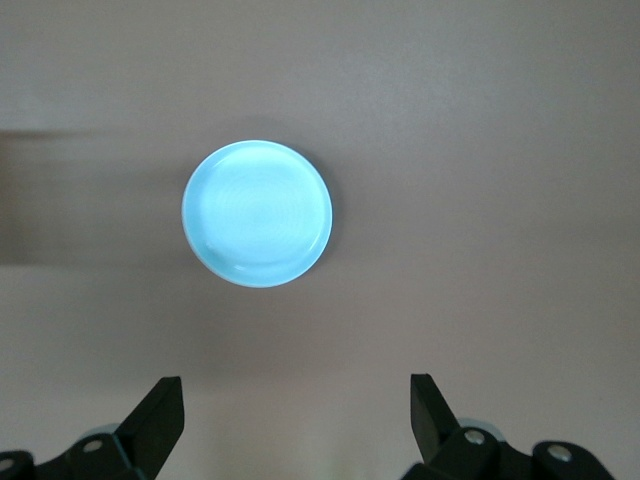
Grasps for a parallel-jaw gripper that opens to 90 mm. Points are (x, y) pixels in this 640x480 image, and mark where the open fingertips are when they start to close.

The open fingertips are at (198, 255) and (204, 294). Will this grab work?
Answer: No

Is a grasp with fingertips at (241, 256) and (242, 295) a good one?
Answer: Yes

